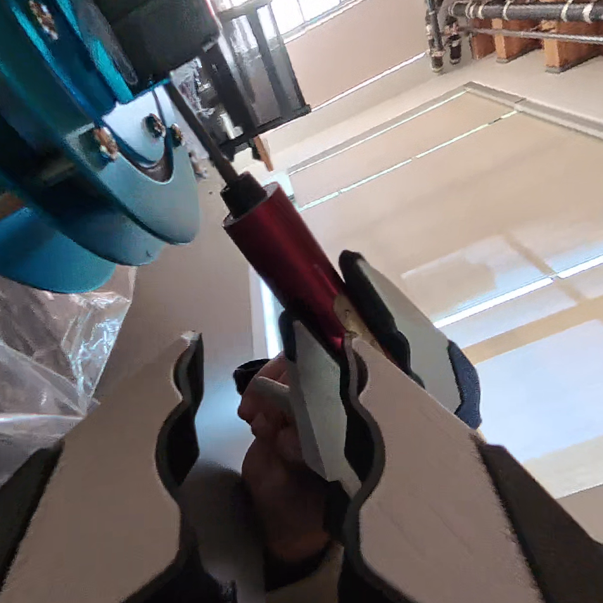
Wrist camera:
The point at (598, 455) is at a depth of 1.71 metres.
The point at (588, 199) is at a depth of 3.03 metres.
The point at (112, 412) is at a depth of 0.10 metres.
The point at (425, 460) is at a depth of 0.09 metres.
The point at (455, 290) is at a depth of 2.85 metres.
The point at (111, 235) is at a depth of 0.11 metres.
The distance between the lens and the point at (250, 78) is 2.24 metres.
